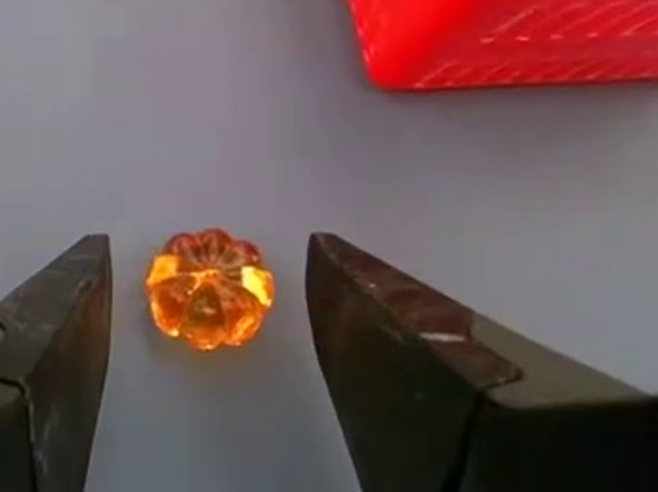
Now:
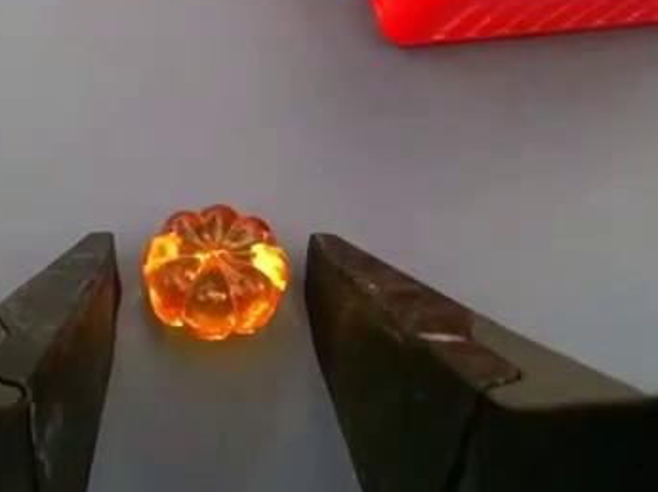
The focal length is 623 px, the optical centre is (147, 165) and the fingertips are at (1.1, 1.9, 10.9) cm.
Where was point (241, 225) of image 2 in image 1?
[233, 248]
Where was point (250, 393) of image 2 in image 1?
[239, 397]
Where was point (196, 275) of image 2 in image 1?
[192, 291]
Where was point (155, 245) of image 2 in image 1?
[157, 262]
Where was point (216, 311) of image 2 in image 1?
[208, 324]
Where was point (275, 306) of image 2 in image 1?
[260, 321]
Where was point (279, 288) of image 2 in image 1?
[265, 305]
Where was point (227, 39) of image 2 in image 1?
[230, 73]
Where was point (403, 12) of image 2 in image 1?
[388, 61]
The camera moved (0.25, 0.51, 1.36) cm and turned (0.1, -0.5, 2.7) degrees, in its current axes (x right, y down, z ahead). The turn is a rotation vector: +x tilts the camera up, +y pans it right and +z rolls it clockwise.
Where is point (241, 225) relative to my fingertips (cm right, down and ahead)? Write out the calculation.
In image 1: (233, 248)
Lens distortion: small
Corrected for the turn = (233, 248) rotated by (-0.1, 0.5, -2.7) degrees = (242, 245)
Disparity in y = 245 − 225 = 20 px
Pixels from centre = 245 − 165 = 80 px
Depth = (focal length × move down − pixels from centre × move ahead) ÷ disparity = (623 × 0.51 − 80 × 1.36) ÷ 20 = (317.73 − 108.8) ÷ 20 = 208.93 ÷ 20 = 10.4 cm
Right of the camera = (x − centre x) × depth ÷ focal length = (241 − 147) × 10.4 ÷ 623 = 1.6 cm
Down from the camera = (y − centre y) × depth ÷ focal length = (225 − 165) × 10.4 ÷ 623 = 1.0 cm
Offset = (right, down, depth) − fingertips = (1.6, 1.0, 10.4) − (1.1, 1.9, 10.9) = (0.5, -0.9, -0.5) cm
Between the fingers? yes
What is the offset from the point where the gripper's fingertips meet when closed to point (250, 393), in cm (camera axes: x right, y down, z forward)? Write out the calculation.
In image 1: (239, 397)
Lens distortion: small
Corrected for the turn = (239, 397) rotated by (-0.1, 0.5, -2.7) degrees = (256, 394)
Disparity in x = 256 − 250 = 6 px, too small to triangulate
Depth by eye ≈ 10.4 cm
Right of the camera = (x − centre x) × depth ÷ focal length = (250 − 147) × 10.4 ÷ 623 = 1.7 cm
Down from the camera = (y − centre y) × depth ÷ focal length = (393 − 165) × 10.4 ÷ 623 = 3.8 cm
Offset = (right, down, depth) − fingertips = (1.7, 3.8, 10.4) − (1.1, 1.9, 10.9) = (0.6, 1.9, -0.5) cm
Between the fingers? maybe
